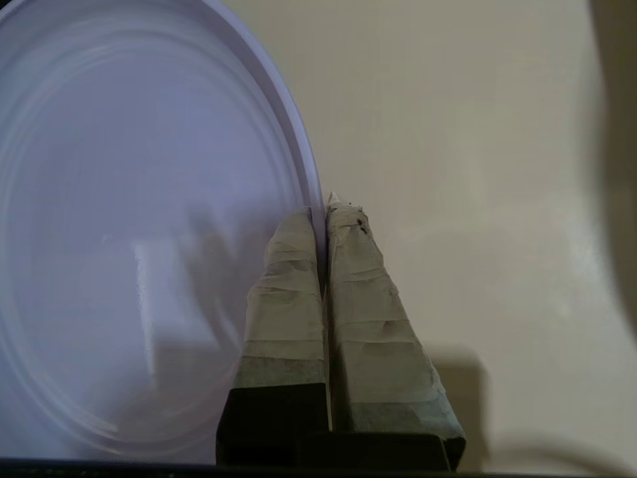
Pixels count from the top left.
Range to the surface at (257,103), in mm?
About 150mm from the camera.
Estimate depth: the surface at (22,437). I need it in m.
That's 0.175m.
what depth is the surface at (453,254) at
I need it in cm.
Roughly 13.2cm from the viewpoint.
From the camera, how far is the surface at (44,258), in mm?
The surface at (44,258) sits about 186mm away.
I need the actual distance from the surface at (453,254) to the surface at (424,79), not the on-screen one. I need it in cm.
My estimate is 5.5cm.
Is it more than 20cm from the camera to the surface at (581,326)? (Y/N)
N
